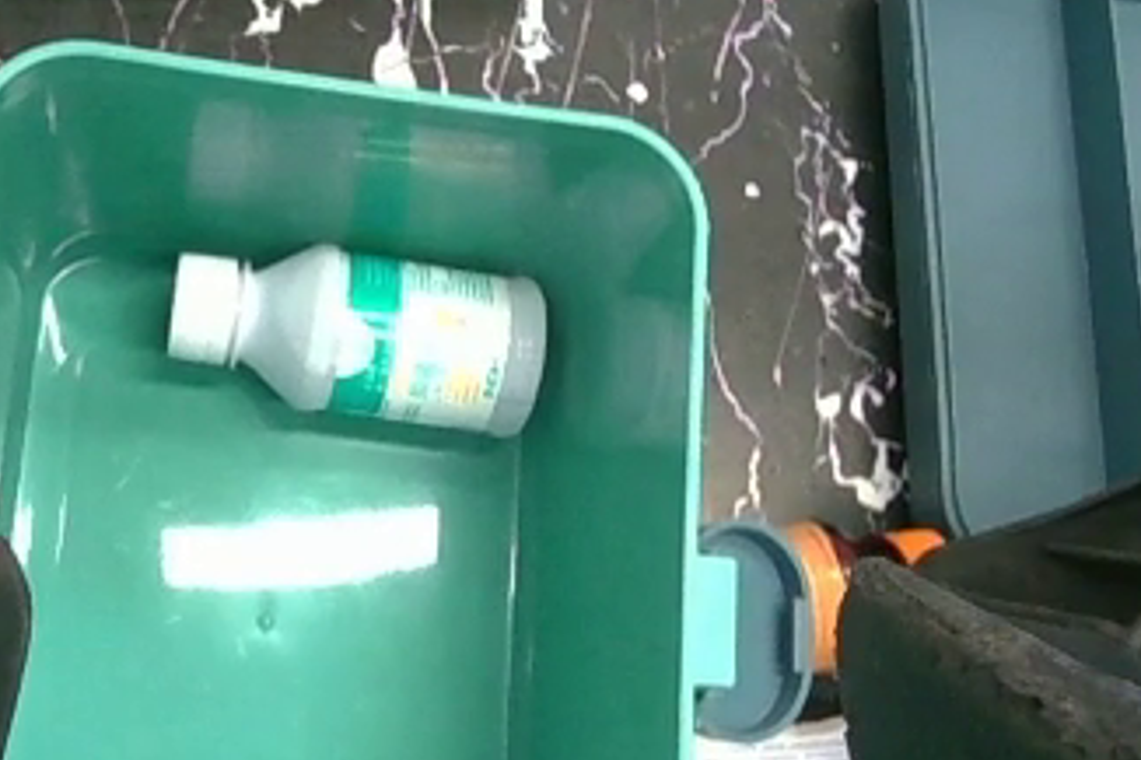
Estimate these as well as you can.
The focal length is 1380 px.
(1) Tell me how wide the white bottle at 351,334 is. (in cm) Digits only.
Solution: 4.1
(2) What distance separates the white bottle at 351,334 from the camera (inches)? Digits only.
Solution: 14.1
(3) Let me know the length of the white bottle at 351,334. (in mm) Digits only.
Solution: 99
